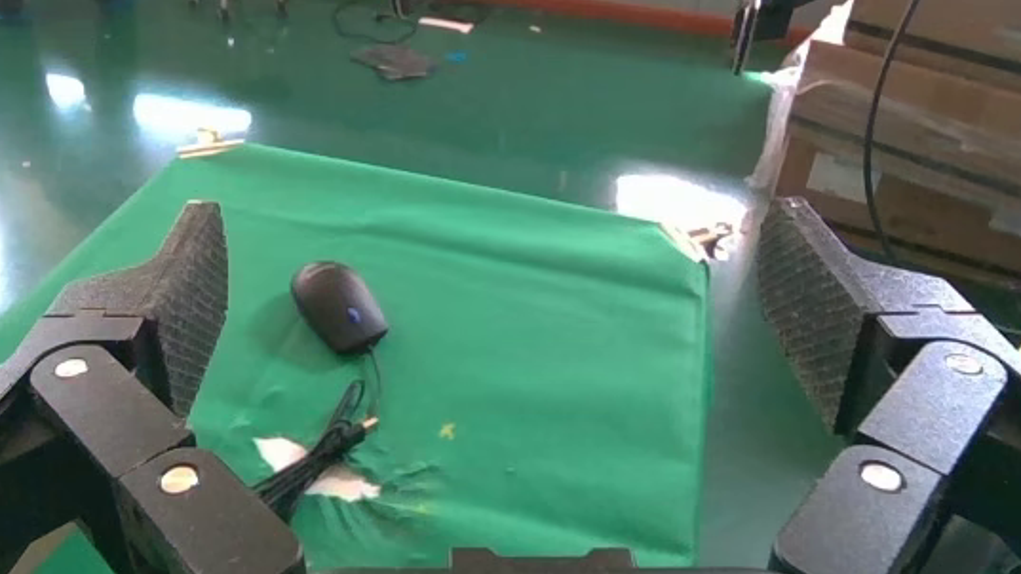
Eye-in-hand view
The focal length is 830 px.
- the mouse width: 5.6 cm
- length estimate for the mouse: 8.8 cm
